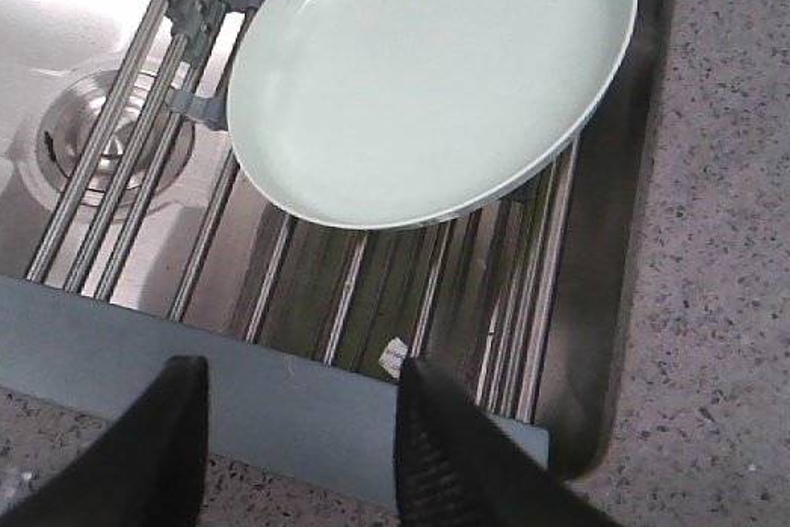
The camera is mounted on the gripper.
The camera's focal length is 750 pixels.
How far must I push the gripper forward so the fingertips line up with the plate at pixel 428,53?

25.1 cm.

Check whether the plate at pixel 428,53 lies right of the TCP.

Yes.

